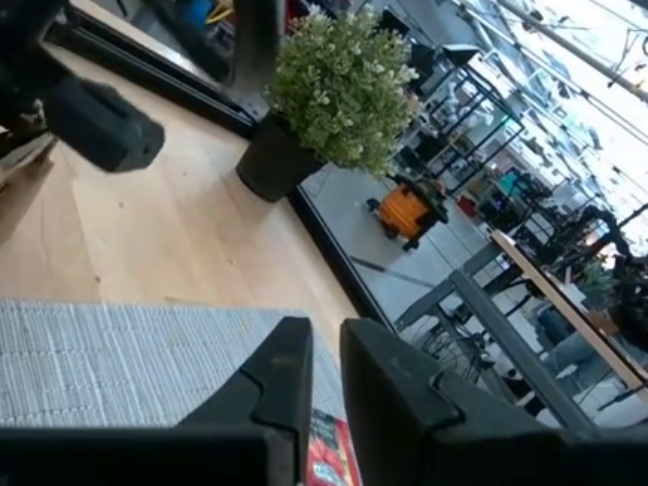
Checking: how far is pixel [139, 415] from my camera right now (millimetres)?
I'd estimate 231 mm.
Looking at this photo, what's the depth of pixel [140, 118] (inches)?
Roughly 7.3 in from the viewpoint.
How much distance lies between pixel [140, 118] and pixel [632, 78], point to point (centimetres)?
Best guess: 471.1 cm.
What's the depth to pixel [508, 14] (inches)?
I'd say 180.6 in.
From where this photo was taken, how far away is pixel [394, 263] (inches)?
Close to 145.4 in.
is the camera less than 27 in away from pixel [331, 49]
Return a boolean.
true
